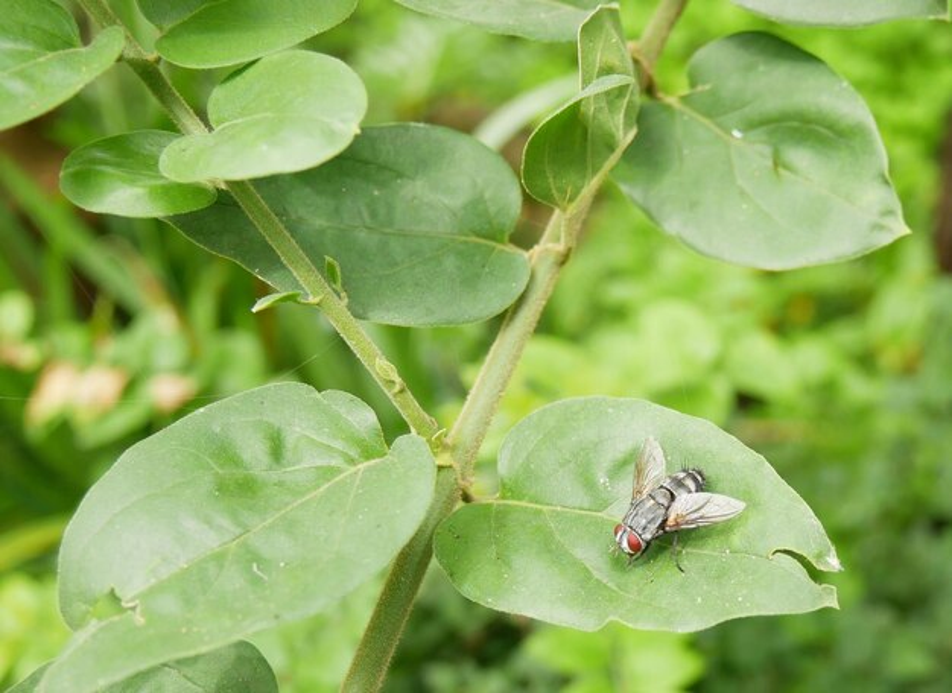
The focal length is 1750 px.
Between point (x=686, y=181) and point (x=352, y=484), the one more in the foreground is point (x=352, y=484).
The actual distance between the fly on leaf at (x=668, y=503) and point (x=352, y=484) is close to 3.1 centimeters.
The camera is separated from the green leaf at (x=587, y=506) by 17.4 centimeters.
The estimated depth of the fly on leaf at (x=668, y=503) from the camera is 17.0 centimeters.
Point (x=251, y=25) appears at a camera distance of 16.8 centimeters.
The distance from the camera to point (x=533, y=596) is 16.5 centimeters.
